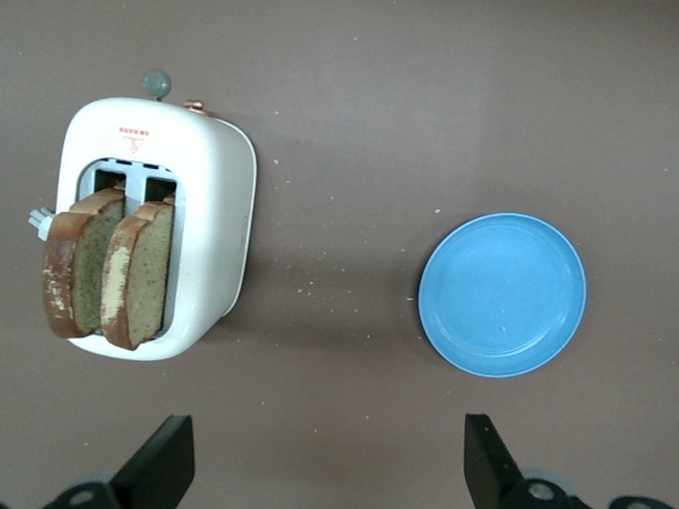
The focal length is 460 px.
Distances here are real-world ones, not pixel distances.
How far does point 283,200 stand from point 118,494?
444mm

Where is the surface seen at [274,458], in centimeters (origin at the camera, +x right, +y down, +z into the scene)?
(-8.4, 26.2, 59.5)

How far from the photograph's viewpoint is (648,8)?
0.498 m

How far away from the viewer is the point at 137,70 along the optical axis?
1.704 feet

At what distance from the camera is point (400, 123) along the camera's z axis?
1.720ft

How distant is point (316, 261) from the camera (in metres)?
0.552

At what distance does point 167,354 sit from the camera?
40.7 centimetres

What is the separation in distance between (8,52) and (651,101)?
28.65 inches

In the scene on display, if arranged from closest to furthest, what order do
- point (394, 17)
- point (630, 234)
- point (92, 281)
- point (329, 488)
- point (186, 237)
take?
point (92, 281)
point (186, 237)
point (394, 17)
point (630, 234)
point (329, 488)

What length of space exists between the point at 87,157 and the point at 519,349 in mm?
499

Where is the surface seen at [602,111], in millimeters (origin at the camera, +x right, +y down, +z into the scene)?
(305, -167, 517)

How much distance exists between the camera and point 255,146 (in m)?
0.532

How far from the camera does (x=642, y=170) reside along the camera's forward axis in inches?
20.75

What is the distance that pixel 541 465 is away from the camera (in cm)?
59.1

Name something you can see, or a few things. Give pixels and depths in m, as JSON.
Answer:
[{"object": "toaster", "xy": [219, 220], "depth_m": 0.406}, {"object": "slices", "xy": [107, 269], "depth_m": 0.320}]

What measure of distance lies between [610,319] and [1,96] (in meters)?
0.761

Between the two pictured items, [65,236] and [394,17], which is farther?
[394,17]

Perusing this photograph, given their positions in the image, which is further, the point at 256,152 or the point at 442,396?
the point at 442,396
